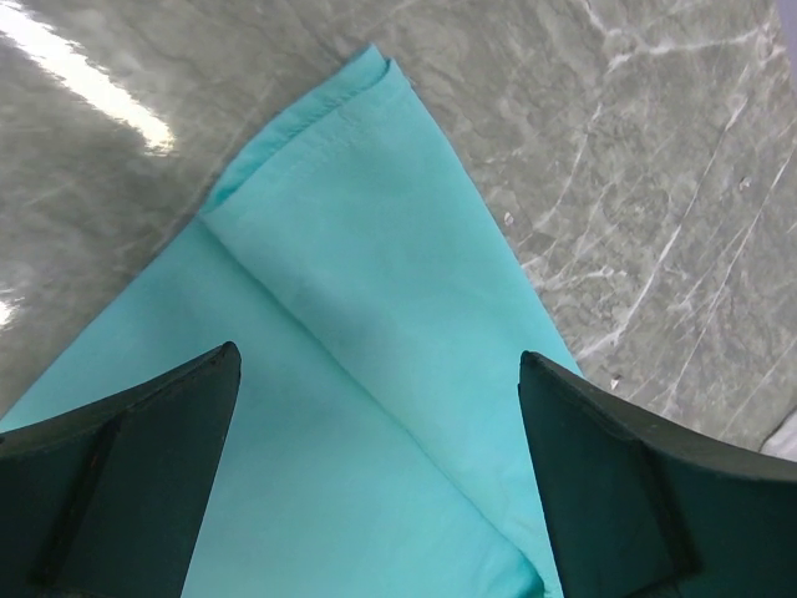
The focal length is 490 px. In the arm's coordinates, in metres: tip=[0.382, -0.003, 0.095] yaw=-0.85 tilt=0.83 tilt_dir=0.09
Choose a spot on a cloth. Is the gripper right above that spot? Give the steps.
Cloth: at (344, 252)
Where the gripper would land: (284, 302)
Error right in the picture ≈ 0.028 m
Error up in the picture ≈ 0.020 m
Picture right, in the arm's axes = (cos(yaw), sin(yaw)) = (cos(-0.85), sin(-0.85)) = (0.660, -0.751)
Picture up, in the arm's axes = (-sin(yaw), cos(yaw)) = (0.751, 0.660)
Move = error right × picture right + error up × picture up = 0.028 × (0.660, -0.751) + 0.020 × (0.751, 0.660) = (0.034, -0.008) m
Goal = tip + move = (0.382, -0.003) + (0.034, -0.008) = (0.416, -0.011) m
Distance to move = √(0.034² + (-0.008)²) = 0.035 m
Lined up (within 0.02 m)? 0.035 ≥ 0.02, so no
